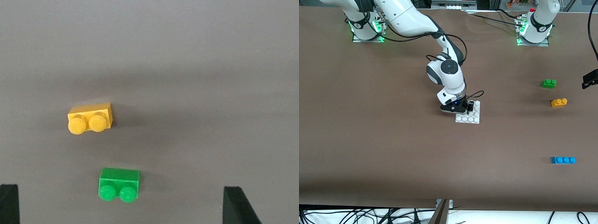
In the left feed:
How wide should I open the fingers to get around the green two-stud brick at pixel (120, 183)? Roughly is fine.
5 cm
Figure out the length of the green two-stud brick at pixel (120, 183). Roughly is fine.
6 cm
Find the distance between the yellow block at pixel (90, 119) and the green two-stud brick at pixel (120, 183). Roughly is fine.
11 cm
